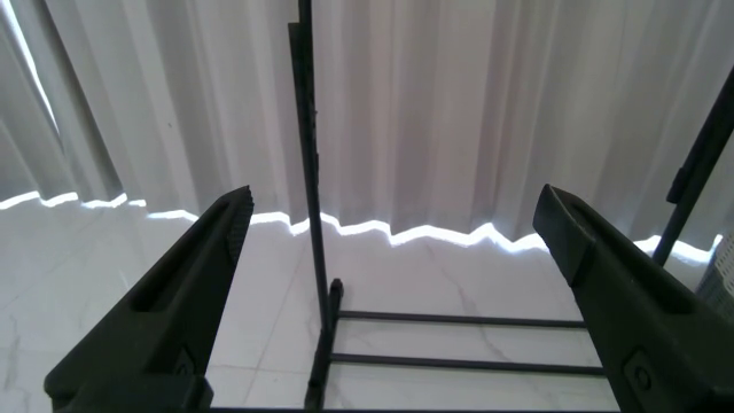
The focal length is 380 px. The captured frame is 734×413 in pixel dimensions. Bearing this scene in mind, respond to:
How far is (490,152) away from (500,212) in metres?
0.234

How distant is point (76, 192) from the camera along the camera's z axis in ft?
5.020

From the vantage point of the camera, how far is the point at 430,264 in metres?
1.222

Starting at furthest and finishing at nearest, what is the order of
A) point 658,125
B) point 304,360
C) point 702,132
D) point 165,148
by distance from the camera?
point 165,148
point 658,125
point 304,360
point 702,132

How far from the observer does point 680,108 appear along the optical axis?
1.091 meters

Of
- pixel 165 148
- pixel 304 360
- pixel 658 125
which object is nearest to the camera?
pixel 304 360

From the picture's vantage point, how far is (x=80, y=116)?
135.9cm

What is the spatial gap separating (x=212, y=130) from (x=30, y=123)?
713mm

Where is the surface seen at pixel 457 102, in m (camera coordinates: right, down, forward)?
(0.298, -0.332, 1.189)

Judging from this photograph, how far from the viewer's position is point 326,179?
1.343 metres

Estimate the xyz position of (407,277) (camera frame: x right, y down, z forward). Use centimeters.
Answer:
(13.9, 21.8, 117.1)

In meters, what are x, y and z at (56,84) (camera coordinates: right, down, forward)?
(-1.072, -0.430, 1.298)

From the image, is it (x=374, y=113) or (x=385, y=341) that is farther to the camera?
(x=374, y=113)

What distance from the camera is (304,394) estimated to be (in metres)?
0.836

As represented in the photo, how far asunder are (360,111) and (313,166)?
0.602 metres

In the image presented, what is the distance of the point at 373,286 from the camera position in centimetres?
113.7

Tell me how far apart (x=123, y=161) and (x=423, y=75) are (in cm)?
118.0

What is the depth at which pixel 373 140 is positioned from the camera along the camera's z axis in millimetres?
1279

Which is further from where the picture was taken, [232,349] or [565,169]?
[565,169]

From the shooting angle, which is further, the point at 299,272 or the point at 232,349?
the point at 299,272

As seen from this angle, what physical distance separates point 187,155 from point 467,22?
1049mm

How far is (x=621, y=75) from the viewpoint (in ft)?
3.542

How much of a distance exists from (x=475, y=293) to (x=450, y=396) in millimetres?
356
